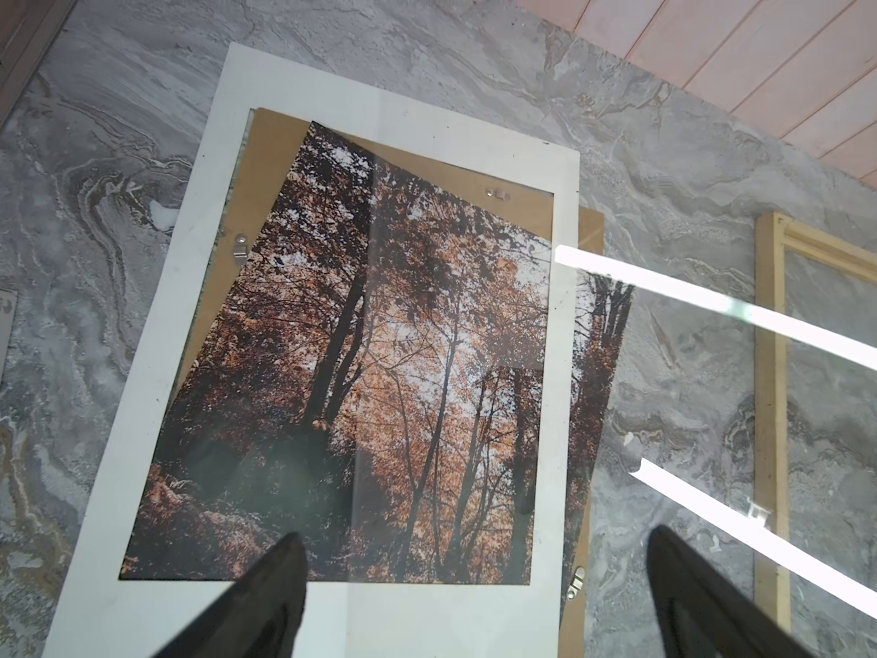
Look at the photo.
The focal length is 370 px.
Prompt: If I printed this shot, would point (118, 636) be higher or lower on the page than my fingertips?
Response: Lower.

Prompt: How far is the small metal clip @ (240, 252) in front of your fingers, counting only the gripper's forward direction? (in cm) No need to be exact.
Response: Approximately 20cm.

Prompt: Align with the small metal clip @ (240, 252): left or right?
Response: Left!

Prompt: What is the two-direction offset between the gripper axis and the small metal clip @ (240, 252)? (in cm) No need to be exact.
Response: Left 16cm; up 2cm.

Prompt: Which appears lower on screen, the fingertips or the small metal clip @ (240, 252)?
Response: The fingertips.

